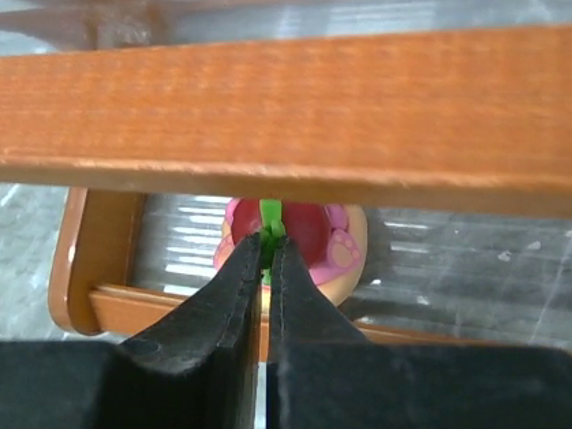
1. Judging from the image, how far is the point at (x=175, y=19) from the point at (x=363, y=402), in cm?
Around 27.4 centimeters.
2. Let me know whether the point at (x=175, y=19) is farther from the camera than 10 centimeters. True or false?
true
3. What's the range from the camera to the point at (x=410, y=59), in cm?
6.0 centimeters from the camera.
